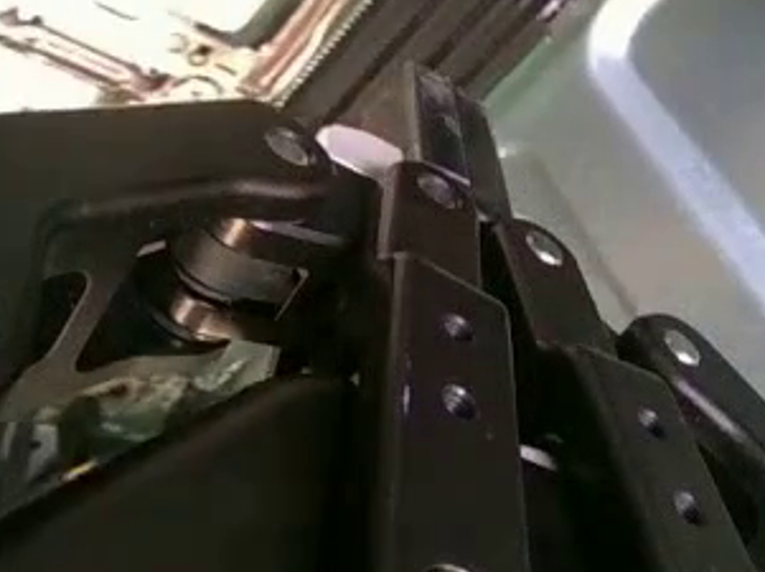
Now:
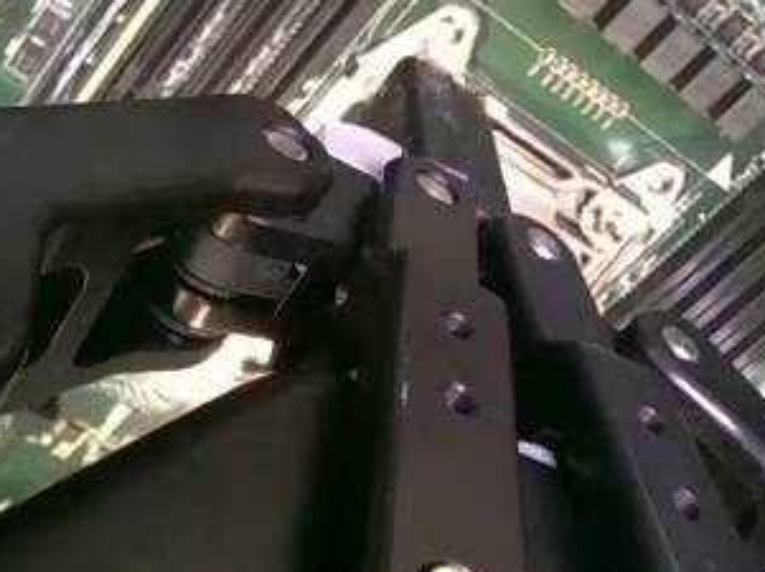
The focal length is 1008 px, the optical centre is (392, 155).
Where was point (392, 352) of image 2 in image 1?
on the gripper
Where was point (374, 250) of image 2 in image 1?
on the gripper
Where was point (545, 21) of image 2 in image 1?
out of view
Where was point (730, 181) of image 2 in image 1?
out of view
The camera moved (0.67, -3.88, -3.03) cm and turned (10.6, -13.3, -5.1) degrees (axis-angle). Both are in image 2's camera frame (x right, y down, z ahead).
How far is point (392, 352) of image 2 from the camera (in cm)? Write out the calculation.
In image 1: it moves with the camera, so can't triangulate
Depth by eye ≈ 8.3 cm
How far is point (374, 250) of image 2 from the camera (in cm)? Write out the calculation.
In image 1: it moves with the camera, so can't triangulate
Depth by eye ≈ 10.2 cm
